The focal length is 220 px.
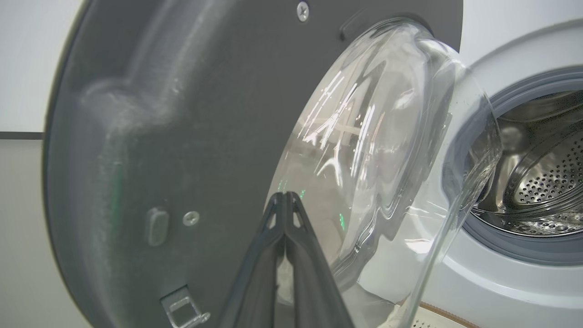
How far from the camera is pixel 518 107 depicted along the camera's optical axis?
34.1cm

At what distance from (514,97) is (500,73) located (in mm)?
44

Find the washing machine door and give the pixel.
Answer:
[160, 136]

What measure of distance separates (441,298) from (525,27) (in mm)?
526

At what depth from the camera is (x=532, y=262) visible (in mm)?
385

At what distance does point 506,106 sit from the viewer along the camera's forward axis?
0.339 meters

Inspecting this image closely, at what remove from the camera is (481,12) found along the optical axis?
0.305 meters

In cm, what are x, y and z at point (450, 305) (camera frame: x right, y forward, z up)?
(35.4, 48.2, -32.1)

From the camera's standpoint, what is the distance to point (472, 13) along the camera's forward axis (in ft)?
1.014

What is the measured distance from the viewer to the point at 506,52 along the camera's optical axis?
1.031 feet

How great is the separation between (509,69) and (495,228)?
28.5 cm

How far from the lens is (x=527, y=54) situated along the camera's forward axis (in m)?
0.304

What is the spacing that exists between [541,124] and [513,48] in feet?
0.464

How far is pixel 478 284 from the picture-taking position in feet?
1.434

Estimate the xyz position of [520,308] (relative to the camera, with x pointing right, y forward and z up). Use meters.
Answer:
(0.445, 0.406, -0.287)
